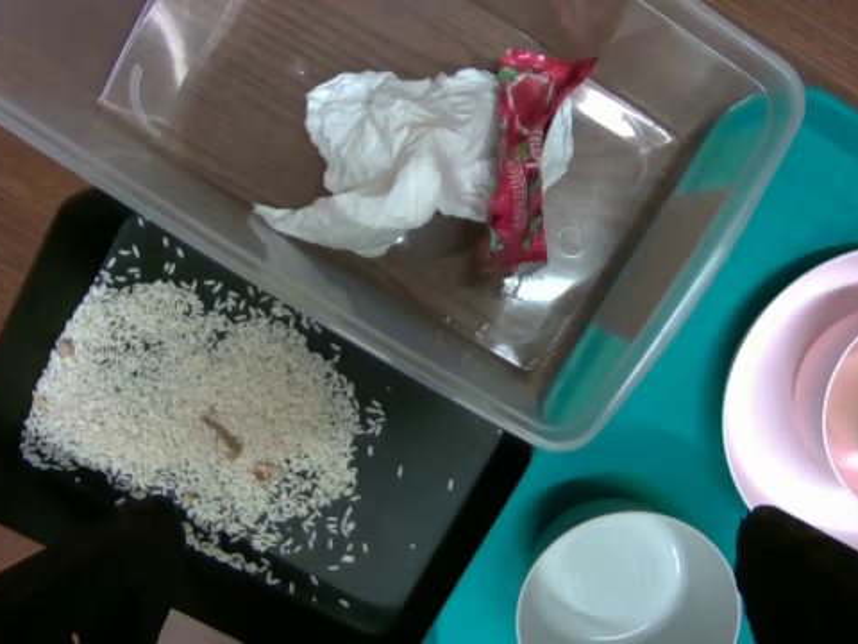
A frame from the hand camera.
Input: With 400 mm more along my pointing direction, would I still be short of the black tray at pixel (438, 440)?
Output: no
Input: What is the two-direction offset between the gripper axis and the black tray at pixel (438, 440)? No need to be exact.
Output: 15 mm left / 140 mm down
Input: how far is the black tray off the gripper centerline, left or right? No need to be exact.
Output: 15 mm left
